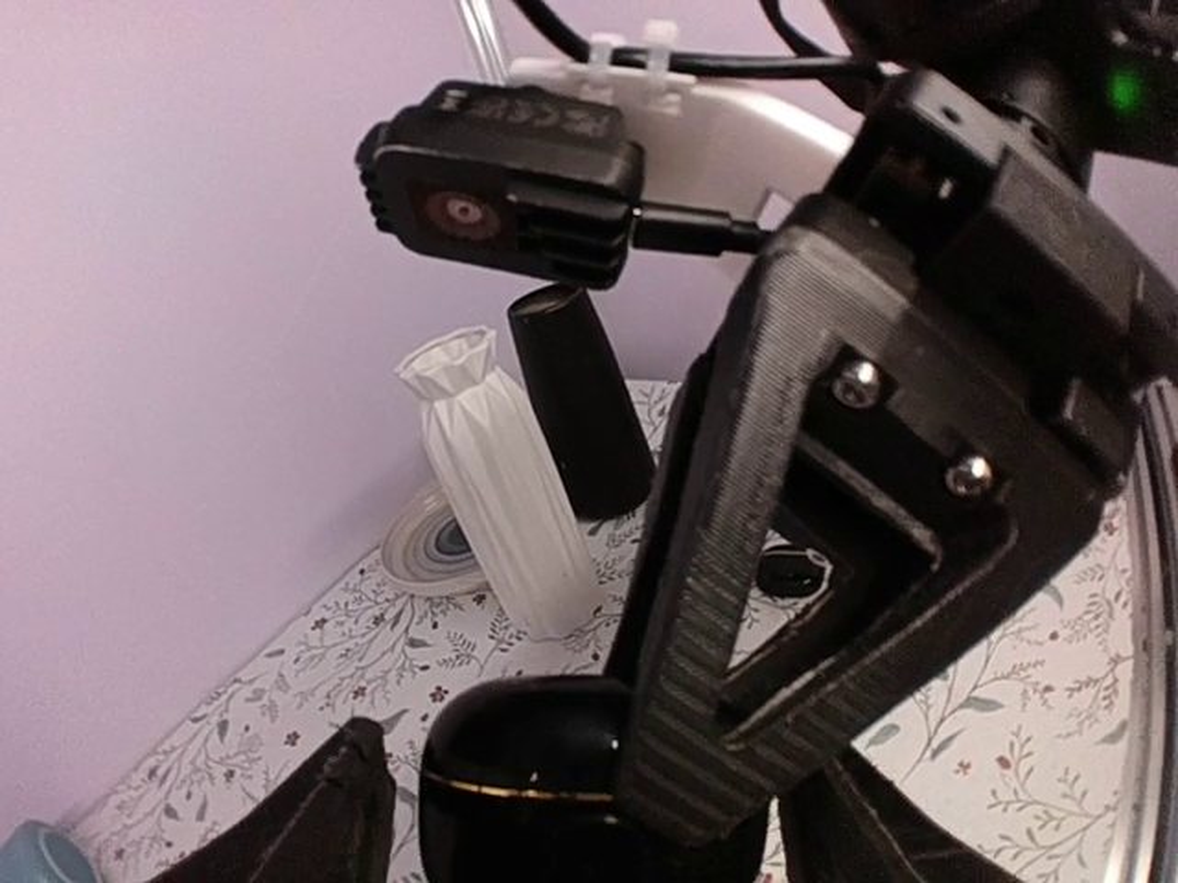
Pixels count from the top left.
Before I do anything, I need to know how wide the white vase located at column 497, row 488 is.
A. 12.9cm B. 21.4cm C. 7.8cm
C

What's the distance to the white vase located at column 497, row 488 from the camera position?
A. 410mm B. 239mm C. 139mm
A

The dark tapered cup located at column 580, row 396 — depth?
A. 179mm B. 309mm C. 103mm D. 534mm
D

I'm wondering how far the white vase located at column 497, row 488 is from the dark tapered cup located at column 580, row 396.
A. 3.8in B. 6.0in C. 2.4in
B

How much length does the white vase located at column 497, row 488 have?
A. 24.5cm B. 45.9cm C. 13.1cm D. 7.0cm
A

